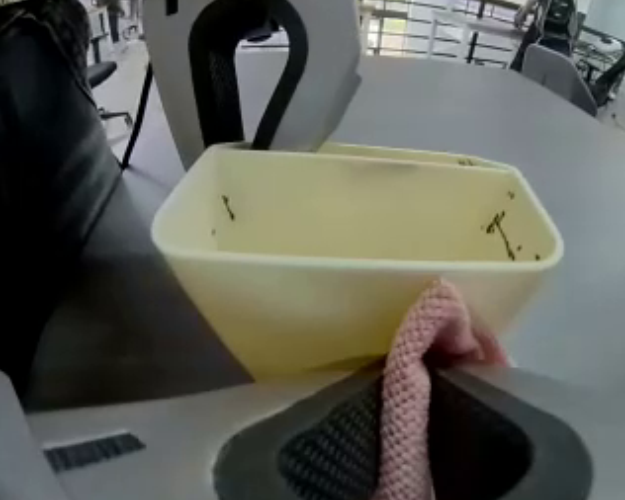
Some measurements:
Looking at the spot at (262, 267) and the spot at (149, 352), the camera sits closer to the spot at (262, 267).
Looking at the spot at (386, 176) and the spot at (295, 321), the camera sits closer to the spot at (295, 321).
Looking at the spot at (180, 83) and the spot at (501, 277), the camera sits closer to the spot at (501, 277).
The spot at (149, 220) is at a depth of 25 centimeters.
